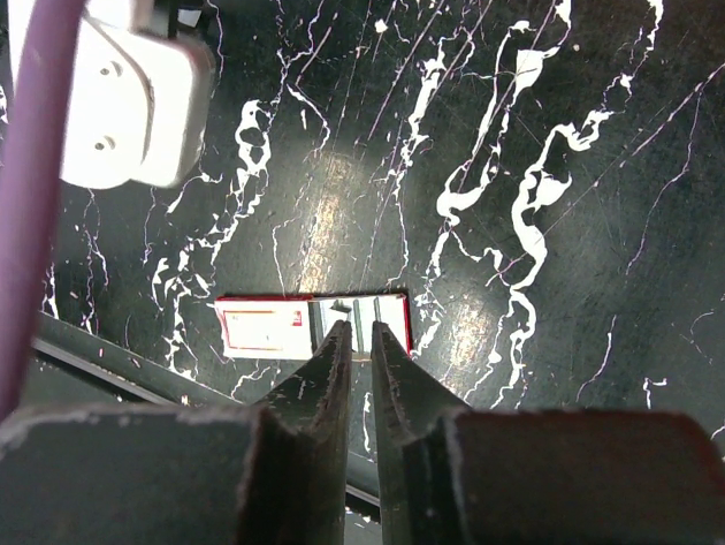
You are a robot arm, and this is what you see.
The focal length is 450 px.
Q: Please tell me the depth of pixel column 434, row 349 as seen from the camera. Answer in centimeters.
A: 27.1
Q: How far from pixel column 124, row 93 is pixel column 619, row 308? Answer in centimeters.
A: 23.9
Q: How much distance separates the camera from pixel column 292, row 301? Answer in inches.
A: 11.1
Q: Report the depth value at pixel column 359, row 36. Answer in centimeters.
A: 24.4
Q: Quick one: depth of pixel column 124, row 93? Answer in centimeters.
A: 11.8
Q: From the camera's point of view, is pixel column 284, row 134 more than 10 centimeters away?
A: yes
